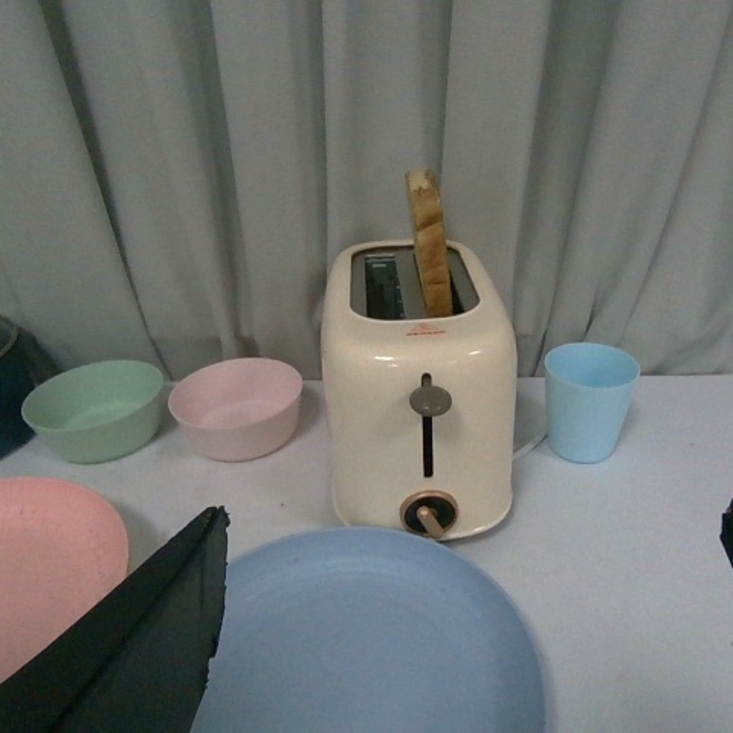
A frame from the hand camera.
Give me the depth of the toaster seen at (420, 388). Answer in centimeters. 35.8 centimeters
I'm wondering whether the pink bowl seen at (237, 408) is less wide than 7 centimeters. nope
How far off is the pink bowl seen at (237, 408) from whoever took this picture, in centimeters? 58.9 centimeters
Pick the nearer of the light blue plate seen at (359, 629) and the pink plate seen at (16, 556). the light blue plate
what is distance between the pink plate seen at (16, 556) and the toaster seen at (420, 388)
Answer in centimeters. 32.1 centimeters
